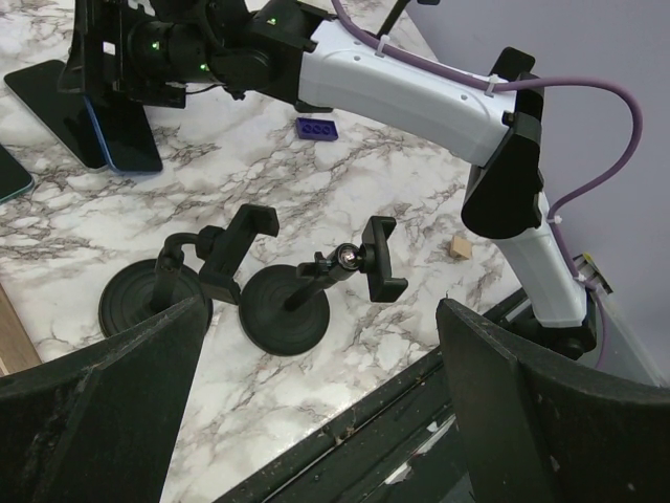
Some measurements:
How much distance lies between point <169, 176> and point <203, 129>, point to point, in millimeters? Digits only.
92

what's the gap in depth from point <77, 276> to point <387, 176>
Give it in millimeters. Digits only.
251

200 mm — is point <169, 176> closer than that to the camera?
No.

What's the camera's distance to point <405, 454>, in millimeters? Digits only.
498

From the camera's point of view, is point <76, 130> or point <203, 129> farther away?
point <203, 129>

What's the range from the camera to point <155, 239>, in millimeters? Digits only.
469

